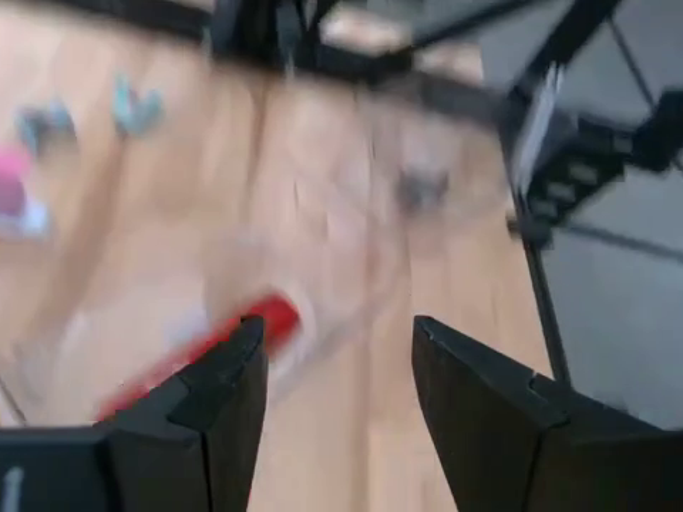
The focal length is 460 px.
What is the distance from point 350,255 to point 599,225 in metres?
1.909

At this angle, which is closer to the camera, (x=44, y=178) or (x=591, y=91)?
(x=44, y=178)

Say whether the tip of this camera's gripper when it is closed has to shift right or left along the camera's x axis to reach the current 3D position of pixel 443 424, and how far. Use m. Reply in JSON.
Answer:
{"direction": "right", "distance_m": 0.019}

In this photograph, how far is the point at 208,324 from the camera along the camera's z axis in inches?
15.17

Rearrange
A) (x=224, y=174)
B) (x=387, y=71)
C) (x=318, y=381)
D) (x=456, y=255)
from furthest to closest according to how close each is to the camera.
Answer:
(x=387, y=71) → (x=456, y=255) → (x=224, y=174) → (x=318, y=381)

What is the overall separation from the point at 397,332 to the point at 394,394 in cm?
6.1

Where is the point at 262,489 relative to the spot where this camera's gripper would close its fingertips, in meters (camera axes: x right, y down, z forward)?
(-0.059, 0.153, 0.223)

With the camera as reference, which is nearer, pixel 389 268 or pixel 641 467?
pixel 641 467

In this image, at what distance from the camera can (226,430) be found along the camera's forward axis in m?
0.067

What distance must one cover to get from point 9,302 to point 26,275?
1.03 inches

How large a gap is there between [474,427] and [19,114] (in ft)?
1.714

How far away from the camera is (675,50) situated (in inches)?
131.00

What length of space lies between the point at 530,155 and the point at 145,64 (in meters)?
0.487

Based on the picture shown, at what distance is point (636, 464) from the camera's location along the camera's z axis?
4.7cm

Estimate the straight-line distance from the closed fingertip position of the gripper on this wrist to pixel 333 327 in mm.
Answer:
318

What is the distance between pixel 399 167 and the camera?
0.570 meters

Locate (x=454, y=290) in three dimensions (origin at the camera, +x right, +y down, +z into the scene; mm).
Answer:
(117, 37, 495)

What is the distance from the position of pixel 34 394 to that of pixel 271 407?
0.575 feet

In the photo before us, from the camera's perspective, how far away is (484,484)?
0.076m

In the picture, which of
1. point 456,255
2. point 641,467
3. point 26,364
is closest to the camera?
point 641,467

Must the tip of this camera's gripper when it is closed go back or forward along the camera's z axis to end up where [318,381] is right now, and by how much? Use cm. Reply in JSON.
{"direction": "forward", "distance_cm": 28.2}

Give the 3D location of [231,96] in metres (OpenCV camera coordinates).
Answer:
(-0.132, -0.192, 0.543)

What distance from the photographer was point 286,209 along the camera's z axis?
1.572ft

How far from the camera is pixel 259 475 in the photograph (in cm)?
33.8

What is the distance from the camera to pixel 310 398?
382 millimetres

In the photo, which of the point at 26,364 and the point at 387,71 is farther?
the point at 387,71

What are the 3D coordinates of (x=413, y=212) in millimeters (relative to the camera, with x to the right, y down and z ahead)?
(81, -49, 535)
